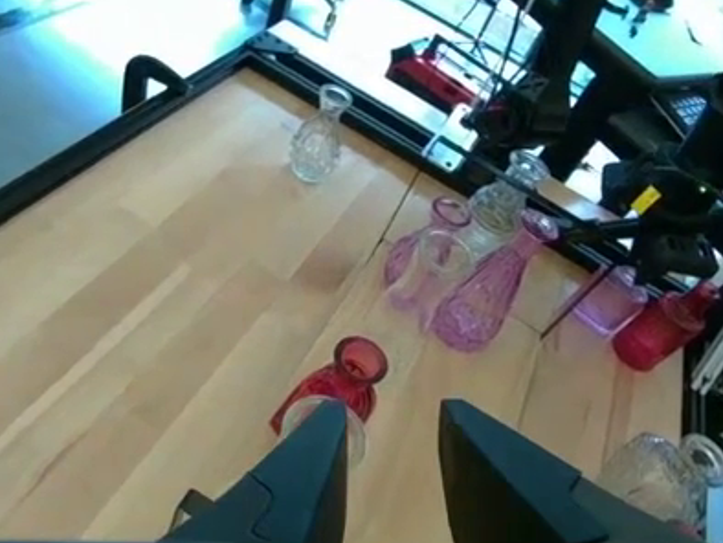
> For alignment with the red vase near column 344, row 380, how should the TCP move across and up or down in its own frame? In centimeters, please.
left by 0.6 cm and down by 12.4 cm
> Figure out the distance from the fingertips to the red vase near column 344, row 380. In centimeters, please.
29.9 cm
